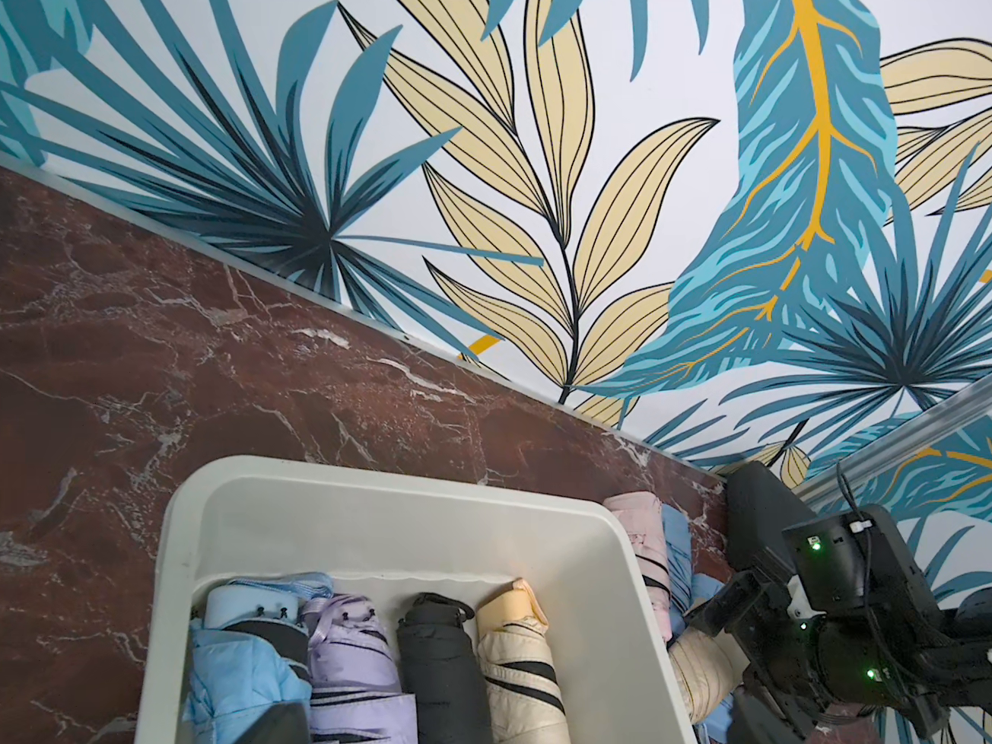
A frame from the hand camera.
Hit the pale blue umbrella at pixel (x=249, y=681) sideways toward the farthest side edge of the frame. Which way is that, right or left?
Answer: Right
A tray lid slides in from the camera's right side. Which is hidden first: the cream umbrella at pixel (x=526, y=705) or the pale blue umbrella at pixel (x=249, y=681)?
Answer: The cream umbrella
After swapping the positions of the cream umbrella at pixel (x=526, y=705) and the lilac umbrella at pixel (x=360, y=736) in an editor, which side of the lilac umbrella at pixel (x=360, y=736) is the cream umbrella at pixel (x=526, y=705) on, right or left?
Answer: Left
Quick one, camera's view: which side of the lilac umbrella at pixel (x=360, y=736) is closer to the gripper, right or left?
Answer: Right
